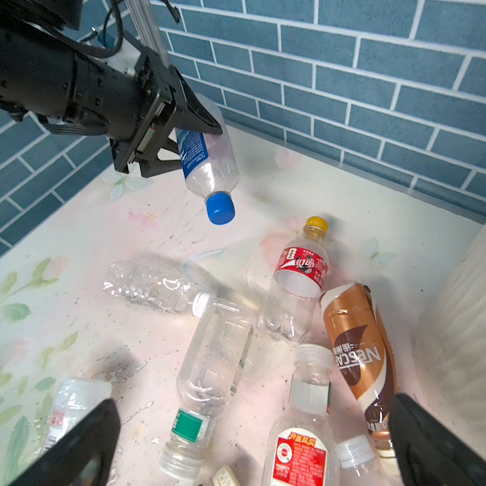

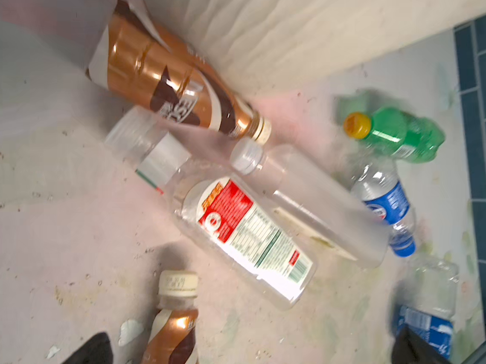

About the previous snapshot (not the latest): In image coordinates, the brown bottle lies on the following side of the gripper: right.
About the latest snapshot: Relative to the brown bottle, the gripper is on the right.
